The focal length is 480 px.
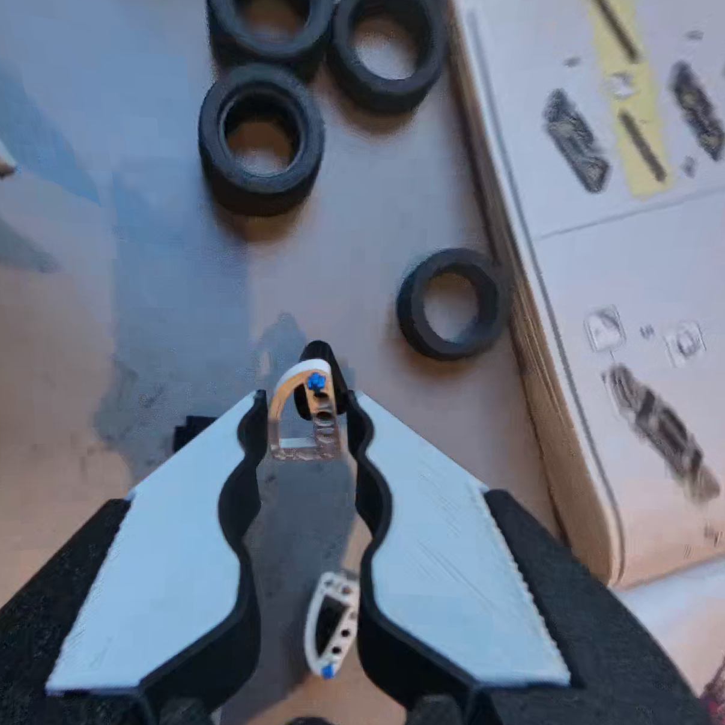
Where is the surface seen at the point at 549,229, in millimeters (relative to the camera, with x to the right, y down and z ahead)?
(70, -48, 208)

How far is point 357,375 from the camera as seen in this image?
0.20 m

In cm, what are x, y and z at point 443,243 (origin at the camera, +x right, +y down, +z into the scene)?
(3.1, -4.5, 21.5)

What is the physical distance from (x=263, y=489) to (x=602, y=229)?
0.17 m

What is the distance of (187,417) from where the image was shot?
17.6 cm

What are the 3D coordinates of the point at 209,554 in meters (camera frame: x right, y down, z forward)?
(-0.026, 0.033, 0.075)

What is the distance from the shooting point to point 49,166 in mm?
178

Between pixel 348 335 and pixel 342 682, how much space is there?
149mm

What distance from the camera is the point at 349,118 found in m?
0.21

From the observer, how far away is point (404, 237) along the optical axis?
0.21 metres

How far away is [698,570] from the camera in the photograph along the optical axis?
21.8 centimetres

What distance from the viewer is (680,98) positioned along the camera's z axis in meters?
0.23

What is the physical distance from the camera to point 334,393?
0.471 ft

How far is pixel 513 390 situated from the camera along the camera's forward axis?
219mm
